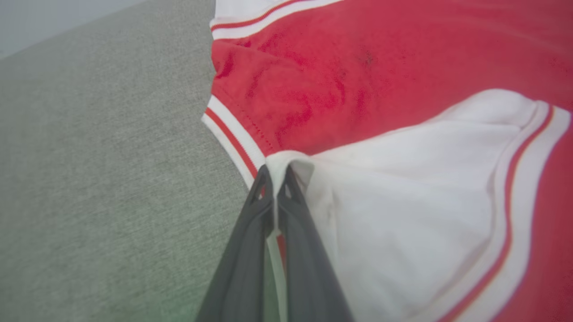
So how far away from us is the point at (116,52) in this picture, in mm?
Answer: 184
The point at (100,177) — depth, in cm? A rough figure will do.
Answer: 13
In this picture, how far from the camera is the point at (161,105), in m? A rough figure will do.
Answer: 0.15
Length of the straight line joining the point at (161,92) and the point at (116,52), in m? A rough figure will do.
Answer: 0.08
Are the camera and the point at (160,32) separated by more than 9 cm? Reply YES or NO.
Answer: YES.
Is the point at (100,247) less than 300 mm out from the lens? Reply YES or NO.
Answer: YES.
